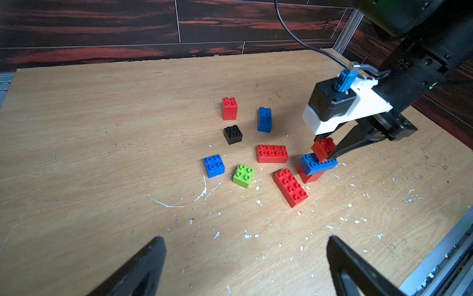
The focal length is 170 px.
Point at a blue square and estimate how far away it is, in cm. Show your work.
Pixel: (213, 165)
Endpoints: (211, 156), (217, 175)
Apparent size = sqrt((217 - 211)**2 + (175 - 156)**2) = 20 px
Physical size ~ 3.7 cm
Depth = focal length * physical size / apparent size = 170 * 3.7 / 20 = 31.4 cm
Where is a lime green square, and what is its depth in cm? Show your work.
Pixel: (243, 175)
Endpoints: (239, 185), (247, 167)
Apparent size = sqrt((247 - 239)**2 + (185 - 167)**2) = 20 px
Physical size ~ 3.6 cm
Depth = focal length * physical size / apparent size = 170 * 3.6 / 20 = 30.6 cm
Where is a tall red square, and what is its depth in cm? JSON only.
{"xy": [229, 108], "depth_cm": 38.1}
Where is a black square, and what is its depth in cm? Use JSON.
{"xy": [233, 134], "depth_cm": 35.7}
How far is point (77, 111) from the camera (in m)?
0.353
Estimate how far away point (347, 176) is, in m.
0.368
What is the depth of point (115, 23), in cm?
42.4
